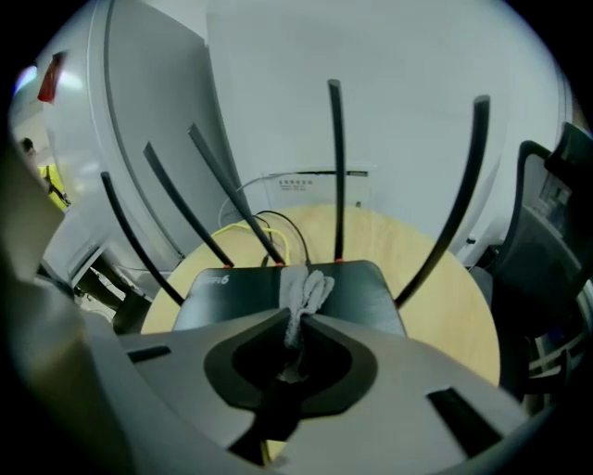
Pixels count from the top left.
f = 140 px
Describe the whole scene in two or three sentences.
A black device with long antennas sits on a round, light wooden table, with yellow and dark cables behind it. The grey gripper fills the foreground, and a black mesh chair stands to the right. Pale walls and a grey panel are behind the table, and part of a person in bright yellow is visible at the far left.
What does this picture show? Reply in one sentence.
A wide-angle view from a gripper shows a black router with several antennas on a round, light wooden table, with office chairs and pale walls around it.
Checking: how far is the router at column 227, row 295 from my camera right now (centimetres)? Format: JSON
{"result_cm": 15.2}
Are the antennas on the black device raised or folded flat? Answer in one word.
Raised
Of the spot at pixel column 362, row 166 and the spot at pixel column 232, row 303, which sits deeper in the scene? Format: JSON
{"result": "spot at pixel column 362, row 166"}
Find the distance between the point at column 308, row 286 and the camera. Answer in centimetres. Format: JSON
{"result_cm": 12.2}
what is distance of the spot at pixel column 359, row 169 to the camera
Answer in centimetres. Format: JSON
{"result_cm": 35.1}
